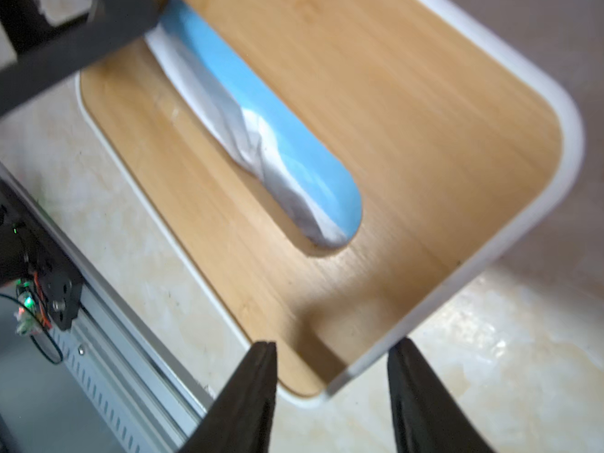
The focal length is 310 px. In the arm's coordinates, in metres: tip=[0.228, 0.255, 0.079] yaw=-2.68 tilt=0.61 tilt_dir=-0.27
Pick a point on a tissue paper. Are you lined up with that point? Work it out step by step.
Tissue paper: at (266, 120)
Spot straight below the gripper: (336, 355)
Gap right in the picture ≈ -0.029 m
Gap up in the picture ≈ 0.071 m
Picture right, in the arm's axes = (cos(yaw), sin(yaw)) = (cos(-2.68), sin(-2.68)) = (-0.895, -0.445)
Picture up, in the arm's axes = (-sin(yaw), cos(yaw)) = (0.445, -0.895)
Move = gap right × picture right + gap up × picture up = -0.029 × (-0.895, -0.445) + 0.071 × (0.445, -0.895) = (0.058, -0.051) m
Target = tip + move = (0.228, 0.255) + (0.058, -0.051) = (0.286, 0.204) m
Distance to move = √(0.058² + (-0.051)²) = 0.077 m
Lined up (within 0.02 m)? 0.077 ≥ 0.02, so no
